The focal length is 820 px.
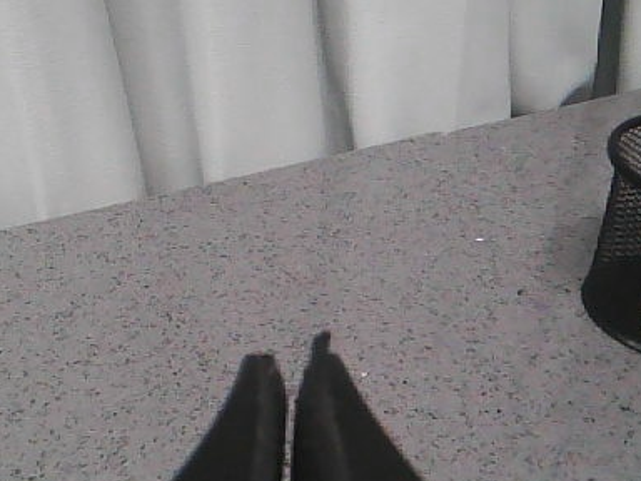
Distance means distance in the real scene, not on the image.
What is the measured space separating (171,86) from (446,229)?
20.0 centimetres

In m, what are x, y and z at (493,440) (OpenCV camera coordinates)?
(0.078, 0.090, 0.388)

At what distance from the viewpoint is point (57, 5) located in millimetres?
435

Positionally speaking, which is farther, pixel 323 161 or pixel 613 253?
pixel 323 161

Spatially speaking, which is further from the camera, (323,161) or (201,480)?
(323,161)

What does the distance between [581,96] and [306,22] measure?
0.280 meters

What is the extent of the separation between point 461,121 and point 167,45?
23.1 centimetres

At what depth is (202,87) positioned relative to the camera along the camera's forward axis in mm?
520

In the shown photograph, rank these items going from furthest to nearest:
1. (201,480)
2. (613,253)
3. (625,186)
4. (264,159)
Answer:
(264,159) > (613,253) > (625,186) > (201,480)

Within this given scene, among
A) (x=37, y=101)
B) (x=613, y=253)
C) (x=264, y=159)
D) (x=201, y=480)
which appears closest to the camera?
(x=201, y=480)

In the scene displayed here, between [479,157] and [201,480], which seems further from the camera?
[479,157]

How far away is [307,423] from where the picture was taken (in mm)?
95

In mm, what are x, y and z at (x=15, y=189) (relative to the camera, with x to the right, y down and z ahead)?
(-193, -32, 516)

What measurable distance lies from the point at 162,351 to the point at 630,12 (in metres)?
0.451

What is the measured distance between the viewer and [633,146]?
424 millimetres

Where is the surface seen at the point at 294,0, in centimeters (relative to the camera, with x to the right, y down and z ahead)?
(-1.7, -15.4, 51.9)

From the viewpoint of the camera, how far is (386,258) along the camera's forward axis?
0.496 metres

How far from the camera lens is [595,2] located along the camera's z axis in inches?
25.02

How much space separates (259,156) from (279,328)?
162 millimetres

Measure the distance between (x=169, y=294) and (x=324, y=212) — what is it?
12.0 cm

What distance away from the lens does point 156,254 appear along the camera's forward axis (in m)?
0.498

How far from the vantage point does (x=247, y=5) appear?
1.634ft

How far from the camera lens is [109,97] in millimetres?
490
